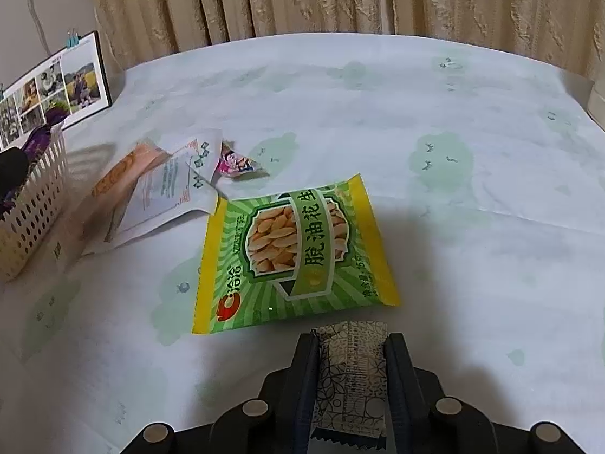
(1) Check whether the width of the green snack bag is under 20 cm.
Solution: Yes
